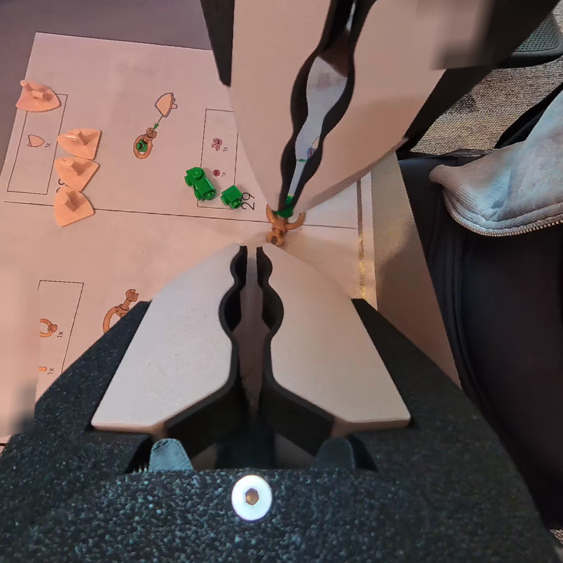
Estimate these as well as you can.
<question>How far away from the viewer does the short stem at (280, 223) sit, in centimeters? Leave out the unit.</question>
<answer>15.3</answer>
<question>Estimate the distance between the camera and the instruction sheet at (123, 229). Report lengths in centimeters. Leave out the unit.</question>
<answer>14.3</answer>
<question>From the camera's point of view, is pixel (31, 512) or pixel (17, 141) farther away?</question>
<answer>pixel (17, 141)</answer>
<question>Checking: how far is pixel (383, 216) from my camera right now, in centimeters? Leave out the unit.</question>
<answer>16.7</answer>
